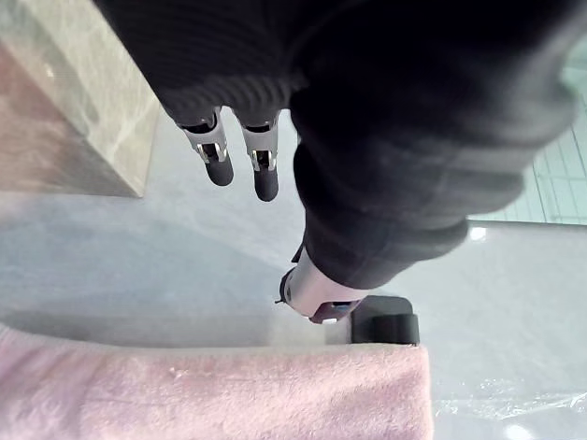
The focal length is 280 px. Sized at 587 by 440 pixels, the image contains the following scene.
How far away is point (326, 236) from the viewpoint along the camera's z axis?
83 mm

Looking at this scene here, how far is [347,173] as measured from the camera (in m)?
0.064

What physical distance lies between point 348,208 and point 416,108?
1.14 inches

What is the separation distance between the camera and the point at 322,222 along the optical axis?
0.080 meters

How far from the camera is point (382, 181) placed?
0.061 meters

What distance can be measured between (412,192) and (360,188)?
0.44 inches

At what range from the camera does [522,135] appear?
0.052 metres

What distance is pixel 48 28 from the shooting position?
0.130 m

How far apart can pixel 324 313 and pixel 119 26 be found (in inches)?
4.94

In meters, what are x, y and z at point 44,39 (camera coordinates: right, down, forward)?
(-0.109, -0.079, 0.129)

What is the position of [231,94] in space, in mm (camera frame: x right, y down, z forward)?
(-20, -40, 95)

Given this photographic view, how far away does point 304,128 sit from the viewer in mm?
71

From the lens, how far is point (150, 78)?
9.2 centimetres

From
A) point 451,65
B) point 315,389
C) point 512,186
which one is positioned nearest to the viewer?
point 451,65

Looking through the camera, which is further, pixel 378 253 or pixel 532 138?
pixel 378 253

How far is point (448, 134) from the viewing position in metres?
0.050

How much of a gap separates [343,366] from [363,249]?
0.145 m

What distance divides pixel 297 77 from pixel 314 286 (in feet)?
0.259

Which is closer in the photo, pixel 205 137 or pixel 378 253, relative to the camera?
pixel 378 253

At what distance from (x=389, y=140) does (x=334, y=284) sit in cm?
6.6

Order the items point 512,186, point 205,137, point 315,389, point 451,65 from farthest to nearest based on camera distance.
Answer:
point 315,389, point 205,137, point 512,186, point 451,65

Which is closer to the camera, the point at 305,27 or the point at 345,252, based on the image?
the point at 305,27

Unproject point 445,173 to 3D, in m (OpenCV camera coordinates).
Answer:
(0.031, -0.009, 0.057)
